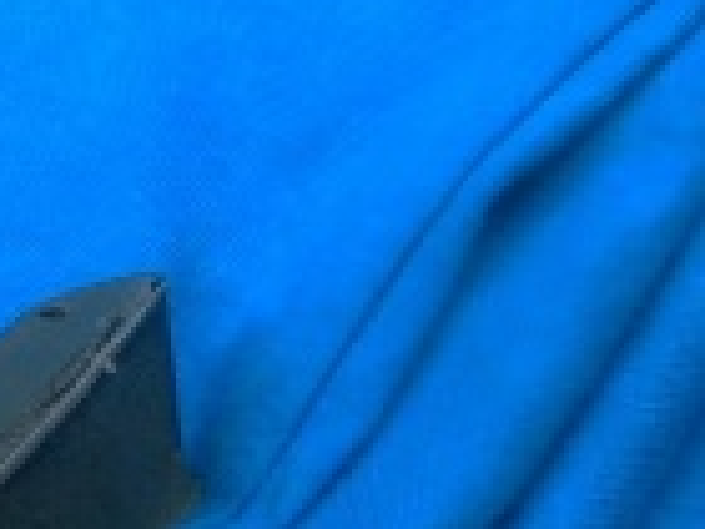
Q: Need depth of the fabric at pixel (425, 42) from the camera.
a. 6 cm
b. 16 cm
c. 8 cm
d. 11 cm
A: d.
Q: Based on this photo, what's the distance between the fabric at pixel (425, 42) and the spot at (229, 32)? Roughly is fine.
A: 2 cm.
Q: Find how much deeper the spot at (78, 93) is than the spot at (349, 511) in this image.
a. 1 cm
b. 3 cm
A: b.
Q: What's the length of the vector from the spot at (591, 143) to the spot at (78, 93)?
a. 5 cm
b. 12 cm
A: a.
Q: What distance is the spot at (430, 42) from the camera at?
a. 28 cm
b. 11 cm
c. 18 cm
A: b.
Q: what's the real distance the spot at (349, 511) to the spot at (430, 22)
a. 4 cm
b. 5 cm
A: b.
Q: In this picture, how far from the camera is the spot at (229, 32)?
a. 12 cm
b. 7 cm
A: a.
